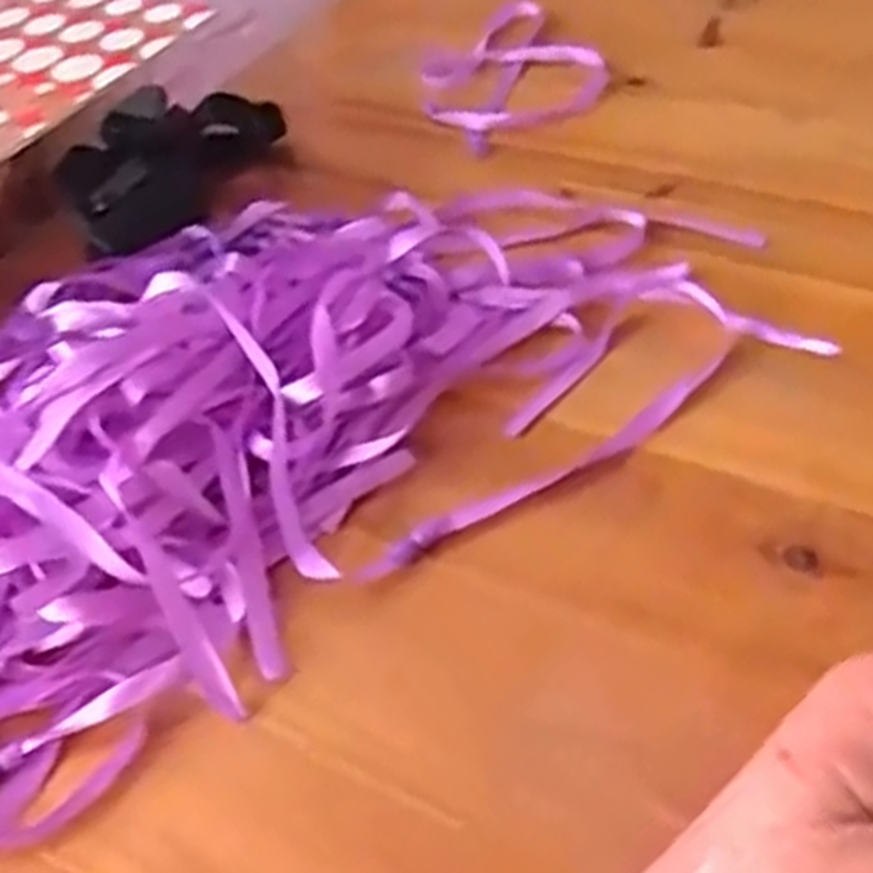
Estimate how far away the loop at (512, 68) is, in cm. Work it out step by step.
Opposite edges: (448, 126), (578, 43)
Physical size ≈ 9.4 cm
Size in the image = √((578 − 448)² + (126 − 43)²) = 154 px
Focal length ≈ 1140 px
Distance = focal length × physical size / size in the image = 1140 × 9.4 / 154 = 69.6 cm
